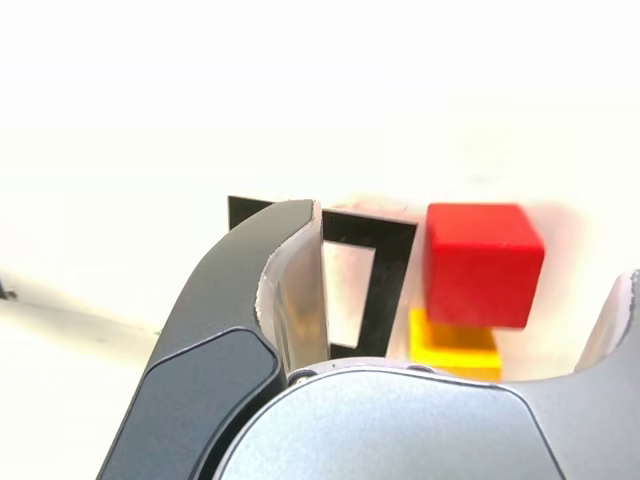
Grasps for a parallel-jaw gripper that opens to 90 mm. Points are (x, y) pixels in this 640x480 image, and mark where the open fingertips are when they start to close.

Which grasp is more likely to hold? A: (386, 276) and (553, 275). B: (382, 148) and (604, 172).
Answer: A

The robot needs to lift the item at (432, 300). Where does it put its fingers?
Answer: [[396, 241], [549, 256]]

